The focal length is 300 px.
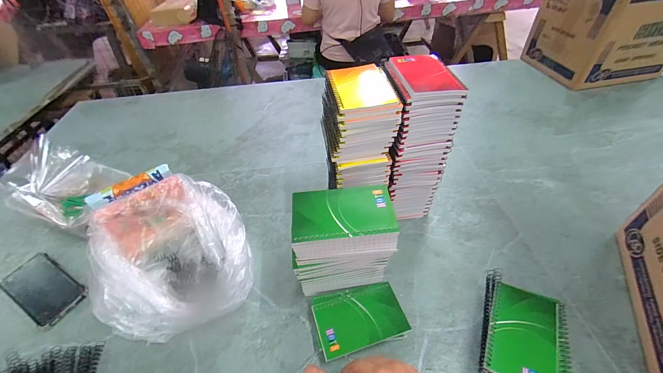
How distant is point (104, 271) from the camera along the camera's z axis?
466mm

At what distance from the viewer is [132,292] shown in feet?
1.437

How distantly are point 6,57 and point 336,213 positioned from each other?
2.743 meters

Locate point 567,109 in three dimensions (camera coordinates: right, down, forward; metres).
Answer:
(0.715, -0.233, 0.905)

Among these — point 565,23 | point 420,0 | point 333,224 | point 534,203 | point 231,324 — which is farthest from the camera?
point 420,0

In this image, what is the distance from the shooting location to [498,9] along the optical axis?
198.6 cm

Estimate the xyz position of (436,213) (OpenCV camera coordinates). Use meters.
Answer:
(0.221, 0.057, 0.627)

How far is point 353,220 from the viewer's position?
0.377m

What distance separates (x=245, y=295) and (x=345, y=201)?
239mm

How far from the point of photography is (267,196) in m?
0.700

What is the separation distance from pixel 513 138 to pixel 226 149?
31.31 inches

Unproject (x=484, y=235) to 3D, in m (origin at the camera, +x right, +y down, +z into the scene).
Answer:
(0.299, 0.096, 0.583)

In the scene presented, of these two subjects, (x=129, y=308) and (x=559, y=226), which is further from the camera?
(x=559, y=226)

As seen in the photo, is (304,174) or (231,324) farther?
(304,174)

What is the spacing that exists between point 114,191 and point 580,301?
0.839 metres

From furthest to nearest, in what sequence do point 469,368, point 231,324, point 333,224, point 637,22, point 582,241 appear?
point 637,22 > point 582,241 > point 231,324 > point 469,368 > point 333,224

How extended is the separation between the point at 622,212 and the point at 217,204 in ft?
2.636

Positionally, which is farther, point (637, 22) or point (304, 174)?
point (637, 22)

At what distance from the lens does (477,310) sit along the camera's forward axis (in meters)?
0.478

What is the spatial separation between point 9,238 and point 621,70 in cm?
171.3

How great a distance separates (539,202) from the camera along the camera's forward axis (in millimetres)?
642

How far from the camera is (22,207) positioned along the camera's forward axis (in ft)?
2.118

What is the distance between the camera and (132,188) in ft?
1.903
